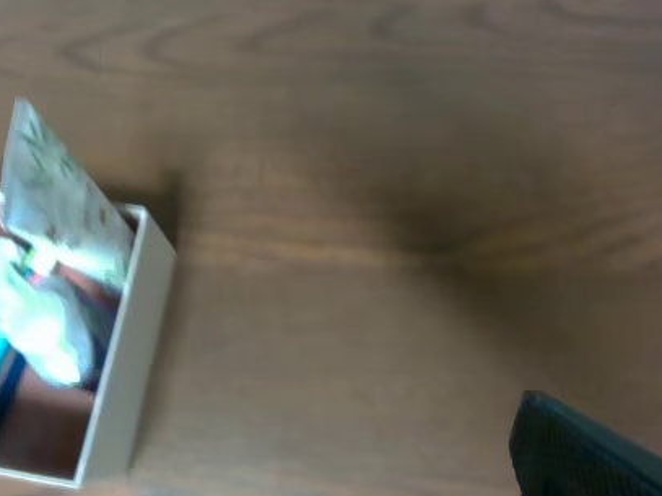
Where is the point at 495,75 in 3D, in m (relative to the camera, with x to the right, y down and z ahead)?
(0.154, -0.165, 0.529)

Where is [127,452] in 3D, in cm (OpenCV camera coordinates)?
(-15.5, 15.7, 38.6)

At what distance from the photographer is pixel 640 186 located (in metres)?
0.490

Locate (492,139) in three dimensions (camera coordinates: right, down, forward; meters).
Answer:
(0.143, -0.099, 0.504)

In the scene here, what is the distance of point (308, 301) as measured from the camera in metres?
0.446

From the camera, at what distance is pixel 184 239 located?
46.2 centimetres

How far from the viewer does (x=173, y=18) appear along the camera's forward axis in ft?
1.805

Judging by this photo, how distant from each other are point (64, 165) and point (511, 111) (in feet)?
1.311

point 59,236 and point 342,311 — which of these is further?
point 342,311

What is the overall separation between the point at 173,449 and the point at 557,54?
0.501 metres

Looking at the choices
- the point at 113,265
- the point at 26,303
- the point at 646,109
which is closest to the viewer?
the point at 26,303

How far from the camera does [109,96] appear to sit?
51.4cm

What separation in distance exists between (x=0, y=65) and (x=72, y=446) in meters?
0.413

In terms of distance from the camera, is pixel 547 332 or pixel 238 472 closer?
pixel 238 472

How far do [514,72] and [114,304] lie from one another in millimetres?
430

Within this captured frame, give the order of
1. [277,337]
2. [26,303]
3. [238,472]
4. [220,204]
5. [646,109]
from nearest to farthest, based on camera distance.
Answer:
[26,303]
[238,472]
[277,337]
[220,204]
[646,109]

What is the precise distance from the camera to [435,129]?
1.663 feet

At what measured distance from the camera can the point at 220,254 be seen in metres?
0.458

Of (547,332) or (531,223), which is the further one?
(531,223)

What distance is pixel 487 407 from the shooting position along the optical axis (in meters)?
0.423

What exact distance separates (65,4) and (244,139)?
284 mm

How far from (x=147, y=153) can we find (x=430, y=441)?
35.4 centimetres

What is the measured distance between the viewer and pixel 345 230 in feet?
1.541
